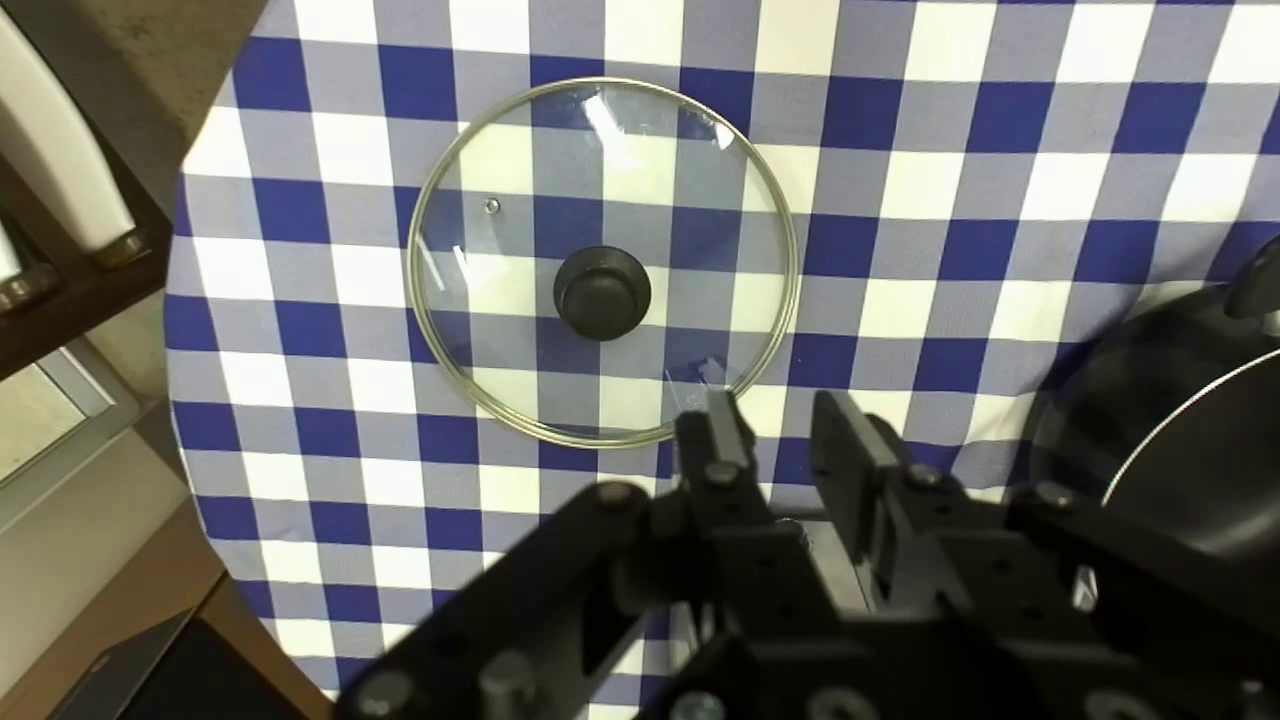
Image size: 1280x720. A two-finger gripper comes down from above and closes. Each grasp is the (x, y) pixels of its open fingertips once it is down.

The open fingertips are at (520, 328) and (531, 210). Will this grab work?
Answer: No

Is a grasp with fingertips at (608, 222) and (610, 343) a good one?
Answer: Yes

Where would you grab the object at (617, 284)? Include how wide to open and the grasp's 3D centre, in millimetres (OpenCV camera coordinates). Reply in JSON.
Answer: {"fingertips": [[542, 272], [664, 297]], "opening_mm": 80, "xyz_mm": [-23, -49, 471]}

